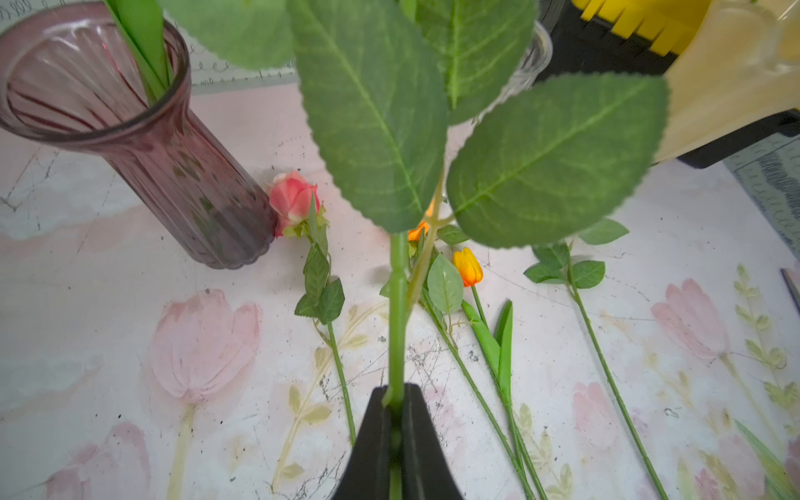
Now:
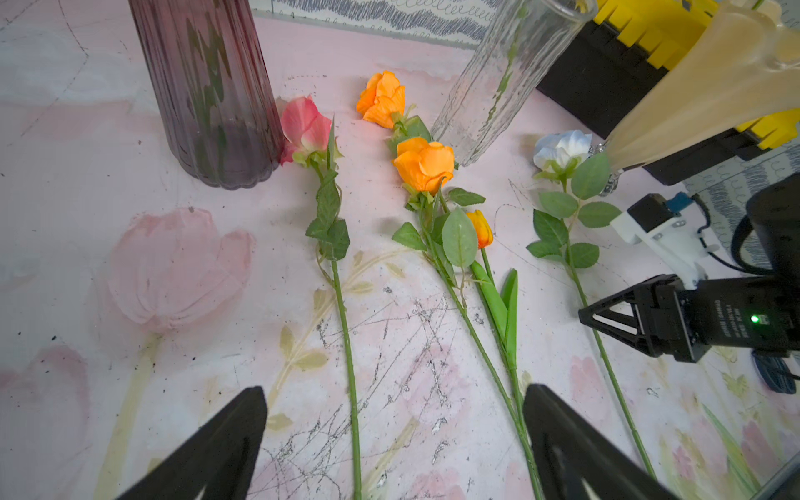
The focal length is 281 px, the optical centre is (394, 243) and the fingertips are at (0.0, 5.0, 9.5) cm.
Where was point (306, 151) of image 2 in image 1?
[295, 223]
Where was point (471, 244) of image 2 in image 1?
[456, 289]
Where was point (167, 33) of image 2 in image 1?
[152, 171]
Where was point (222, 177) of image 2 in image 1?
[226, 261]
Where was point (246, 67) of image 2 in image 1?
[226, 168]
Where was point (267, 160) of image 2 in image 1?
[261, 240]
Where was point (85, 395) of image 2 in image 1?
[146, 459]
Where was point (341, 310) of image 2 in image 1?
[339, 366]
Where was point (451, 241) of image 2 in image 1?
[437, 288]
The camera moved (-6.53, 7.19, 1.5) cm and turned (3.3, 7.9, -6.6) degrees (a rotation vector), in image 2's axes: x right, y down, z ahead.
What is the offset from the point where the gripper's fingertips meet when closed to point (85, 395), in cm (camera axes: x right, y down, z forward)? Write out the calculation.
In image 1: (146, 459)
Lens distortion: small, but non-square pixels can throw off triangulation
Depth ≈ 20.3 cm
Right of the camera ≈ -22.4 cm
Down from the camera ≈ 10.3 cm
From the fingertips = (right, down, depth) − fingertips = (-22.4, 10.3, 20.3) − (0.0, 5.0, 9.5) = (-22.4, 5.3, 10.8) cm
If I closed now, would that point be between the fingertips? no
